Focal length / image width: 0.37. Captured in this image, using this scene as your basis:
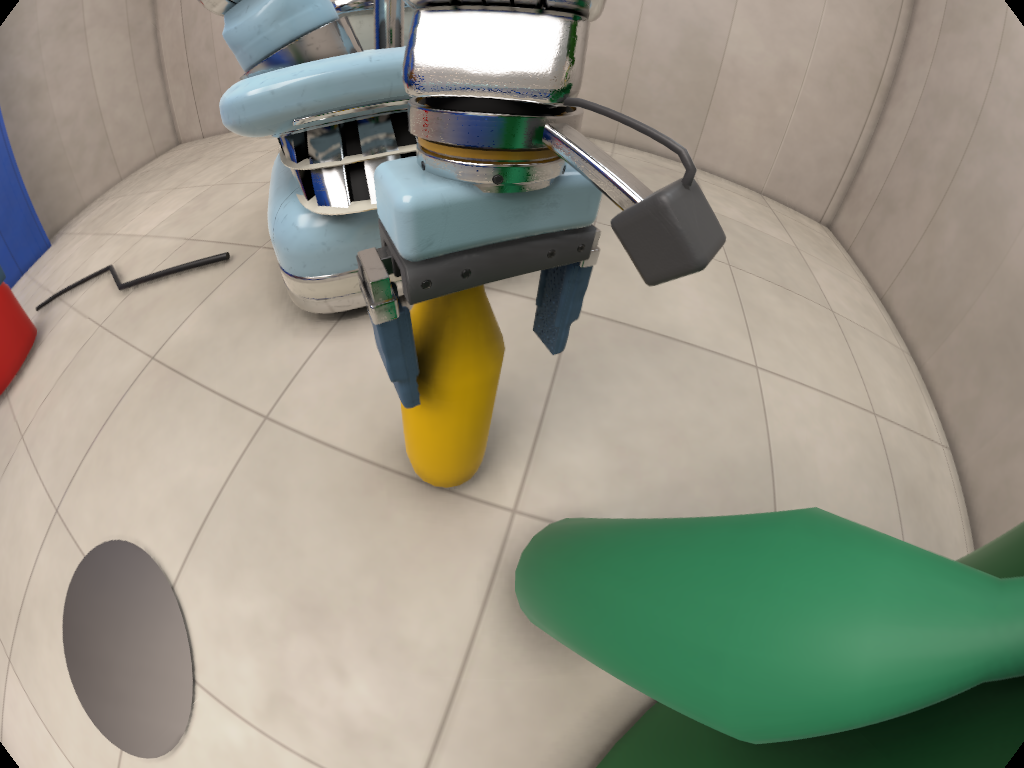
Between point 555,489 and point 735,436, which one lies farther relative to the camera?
point 735,436

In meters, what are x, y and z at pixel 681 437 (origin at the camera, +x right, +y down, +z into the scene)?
(0.196, 0.062, 0.403)

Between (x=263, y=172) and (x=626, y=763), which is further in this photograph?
(x=263, y=172)

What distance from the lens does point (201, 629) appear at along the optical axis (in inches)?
8.55

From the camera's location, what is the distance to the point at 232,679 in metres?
0.197

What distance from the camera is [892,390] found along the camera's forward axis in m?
0.504

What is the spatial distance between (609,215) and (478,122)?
724 millimetres

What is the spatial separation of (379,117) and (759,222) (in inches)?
41.34

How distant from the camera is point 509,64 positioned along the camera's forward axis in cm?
9.0

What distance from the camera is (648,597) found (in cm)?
12.8

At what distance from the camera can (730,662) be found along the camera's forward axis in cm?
7.9

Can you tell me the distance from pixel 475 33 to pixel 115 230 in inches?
61.77

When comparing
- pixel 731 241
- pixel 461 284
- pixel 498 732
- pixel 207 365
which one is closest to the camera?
pixel 461 284

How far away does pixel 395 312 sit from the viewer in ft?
0.523

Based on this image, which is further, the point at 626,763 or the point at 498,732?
the point at 498,732

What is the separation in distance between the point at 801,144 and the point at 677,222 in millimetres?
1525

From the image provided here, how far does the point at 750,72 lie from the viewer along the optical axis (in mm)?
770

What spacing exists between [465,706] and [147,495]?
1.379 feet

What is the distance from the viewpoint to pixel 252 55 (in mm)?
239

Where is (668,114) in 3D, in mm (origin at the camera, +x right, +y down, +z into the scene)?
(550, -947, 1006)

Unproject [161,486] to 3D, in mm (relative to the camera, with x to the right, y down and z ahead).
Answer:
(-413, 121, 295)

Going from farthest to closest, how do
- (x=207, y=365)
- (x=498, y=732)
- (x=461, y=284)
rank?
(x=207, y=365), (x=498, y=732), (x=461, y=284)

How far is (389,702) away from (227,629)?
168mm
